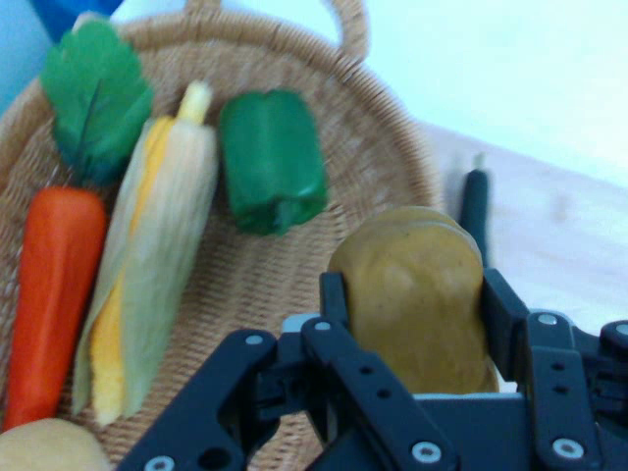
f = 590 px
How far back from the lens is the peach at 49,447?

Close to 31.2 cm.

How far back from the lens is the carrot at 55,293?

Close to 34.1 cm.

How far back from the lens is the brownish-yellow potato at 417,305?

Close to 17.2 cm.

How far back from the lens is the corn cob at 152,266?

Close to 34.6 cm.

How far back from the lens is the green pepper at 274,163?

Close to 35.1 cm.

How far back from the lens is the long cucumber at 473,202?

Close to 41.1 cm.

